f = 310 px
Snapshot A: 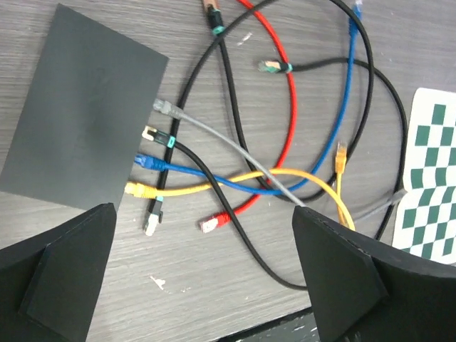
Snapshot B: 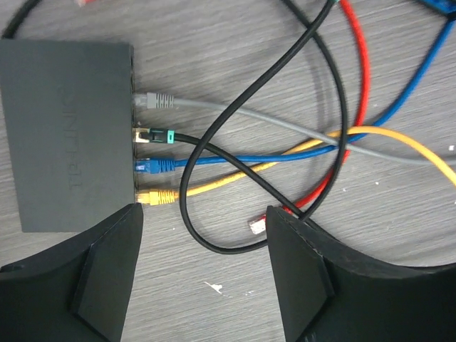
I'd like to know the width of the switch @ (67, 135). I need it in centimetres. 10cm
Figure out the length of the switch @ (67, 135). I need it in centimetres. 16cm
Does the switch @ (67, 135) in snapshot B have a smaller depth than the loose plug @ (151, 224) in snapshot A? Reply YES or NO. YES
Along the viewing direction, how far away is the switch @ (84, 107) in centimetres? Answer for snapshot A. 26cm
